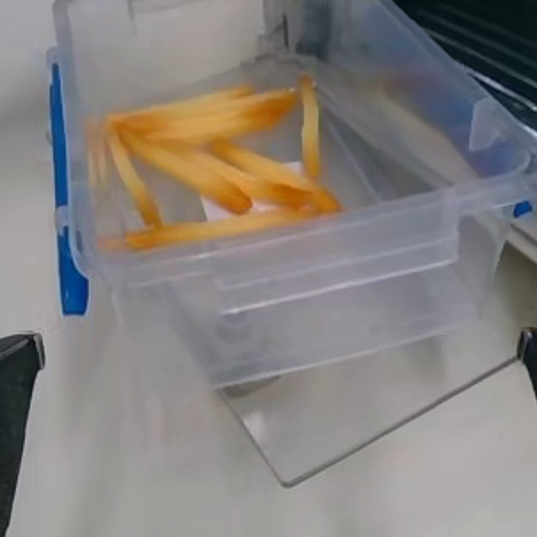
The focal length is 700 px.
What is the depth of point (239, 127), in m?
0.322
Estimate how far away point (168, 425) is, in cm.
26.8
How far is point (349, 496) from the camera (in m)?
0.237
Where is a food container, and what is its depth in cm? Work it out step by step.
Pixel: (267, 304)
Opposite edges: (71, 207), (519, 126)
Apparent size = sqrt((519 - 71)^2 + (207 - 126)^2) = 455 px
Actual size ≈ 14.1 cm
Distance = focal length * actual size / apparent size = 700 * 14.1 / 455 = 21.7 cm
